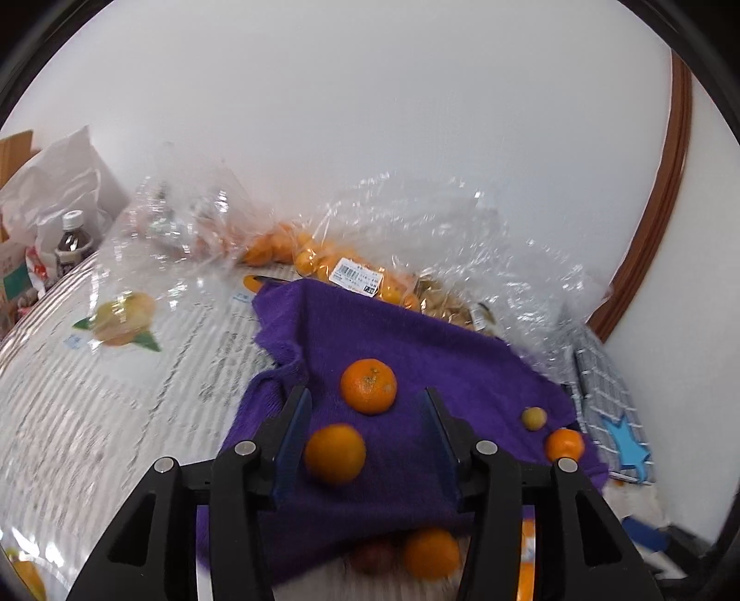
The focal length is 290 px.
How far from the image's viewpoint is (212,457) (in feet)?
0.438

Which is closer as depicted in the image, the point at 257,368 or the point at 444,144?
the point at 257,368

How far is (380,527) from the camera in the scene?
0.112 meters

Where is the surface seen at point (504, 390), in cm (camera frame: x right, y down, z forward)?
(16.5, 8.2, 30.1)

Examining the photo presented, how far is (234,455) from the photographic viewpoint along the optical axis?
0.227 ft

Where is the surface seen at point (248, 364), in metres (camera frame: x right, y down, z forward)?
(-0.089, 0.034, 0.203)

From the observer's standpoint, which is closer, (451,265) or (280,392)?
(280,392)

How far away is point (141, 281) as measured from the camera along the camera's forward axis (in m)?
0.187

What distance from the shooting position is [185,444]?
5.15 inches

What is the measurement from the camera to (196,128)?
300mm

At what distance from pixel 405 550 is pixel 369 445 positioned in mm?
80

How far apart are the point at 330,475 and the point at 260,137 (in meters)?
0.421

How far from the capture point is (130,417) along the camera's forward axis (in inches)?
4.81

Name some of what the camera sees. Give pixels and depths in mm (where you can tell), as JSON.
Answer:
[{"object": "dark bottle", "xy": [72, 245]}, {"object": "purple towel", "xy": [393, 352], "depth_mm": 283}, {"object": "small yellow-green fruit", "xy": [534, 419], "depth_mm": 250}, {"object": "white bag", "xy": [56, 185]}, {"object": "small orange", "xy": [564, 444], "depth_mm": 210}]

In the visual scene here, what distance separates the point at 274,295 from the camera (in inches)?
9.75

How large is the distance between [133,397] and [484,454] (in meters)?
0.195

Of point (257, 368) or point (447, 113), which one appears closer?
point (257, 368)

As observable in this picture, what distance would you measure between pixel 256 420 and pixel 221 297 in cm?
15.9
